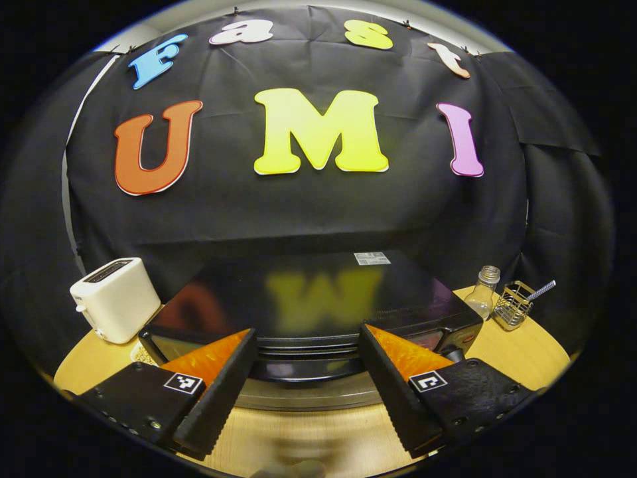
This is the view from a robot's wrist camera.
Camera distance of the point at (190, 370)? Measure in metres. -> Close to 0.07 metres.
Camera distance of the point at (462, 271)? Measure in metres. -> Close to 0.58 metres.
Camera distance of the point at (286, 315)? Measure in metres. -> Close to 0.16 metres.
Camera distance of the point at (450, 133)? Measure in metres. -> Close to 0.47 metres.
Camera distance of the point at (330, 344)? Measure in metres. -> Close to 0.13 metres.
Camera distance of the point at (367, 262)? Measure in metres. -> Close to 0.26 metres.
